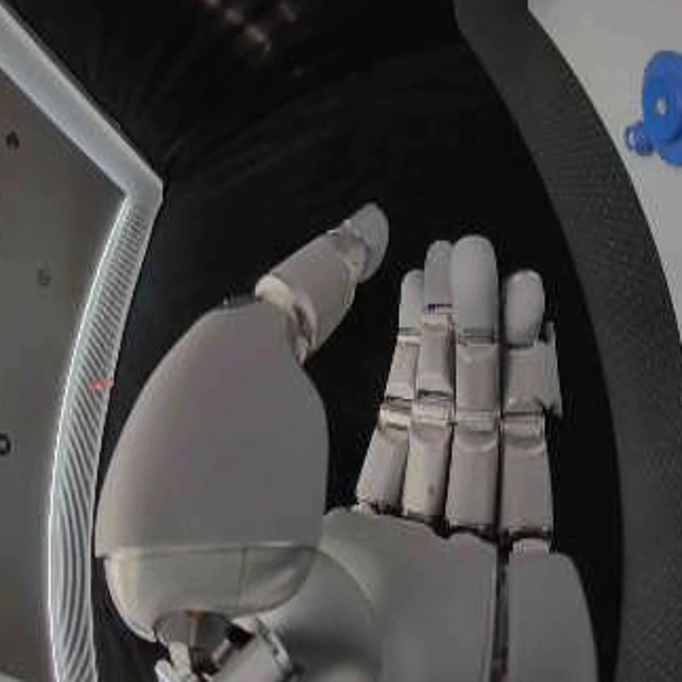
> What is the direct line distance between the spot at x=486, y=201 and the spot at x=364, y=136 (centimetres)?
~51.1 centimetres.
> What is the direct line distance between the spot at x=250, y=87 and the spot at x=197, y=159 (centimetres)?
~51.9 centimetres.
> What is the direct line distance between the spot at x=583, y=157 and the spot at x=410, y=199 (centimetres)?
~67.7 centimetres.
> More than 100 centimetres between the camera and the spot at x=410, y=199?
No.
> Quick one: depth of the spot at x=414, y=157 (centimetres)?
~88.4 centimetres.
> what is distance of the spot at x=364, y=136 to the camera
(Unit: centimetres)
~99.4 centimetres.
